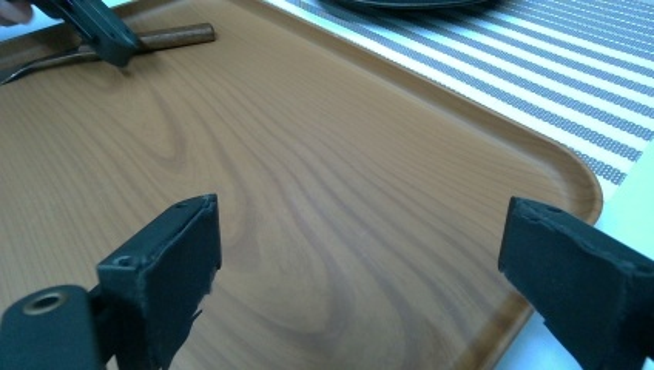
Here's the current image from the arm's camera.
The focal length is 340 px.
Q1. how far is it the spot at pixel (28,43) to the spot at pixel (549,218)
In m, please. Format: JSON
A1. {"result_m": 0.369}

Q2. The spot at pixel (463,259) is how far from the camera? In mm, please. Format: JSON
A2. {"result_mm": 140}

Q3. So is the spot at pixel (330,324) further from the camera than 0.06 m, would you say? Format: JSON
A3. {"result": true}

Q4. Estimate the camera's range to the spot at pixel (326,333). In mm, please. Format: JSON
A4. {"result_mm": 124}

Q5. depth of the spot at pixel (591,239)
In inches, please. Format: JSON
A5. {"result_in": 2.7}

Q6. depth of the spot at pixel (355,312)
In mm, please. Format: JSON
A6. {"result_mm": 129}

